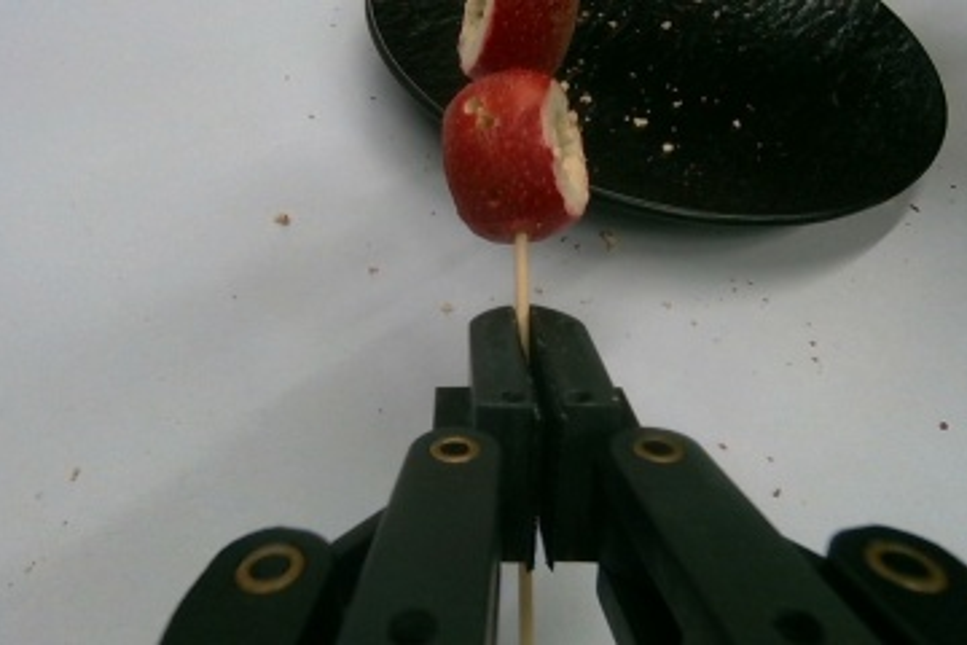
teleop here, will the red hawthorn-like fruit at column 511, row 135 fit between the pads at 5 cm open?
yep

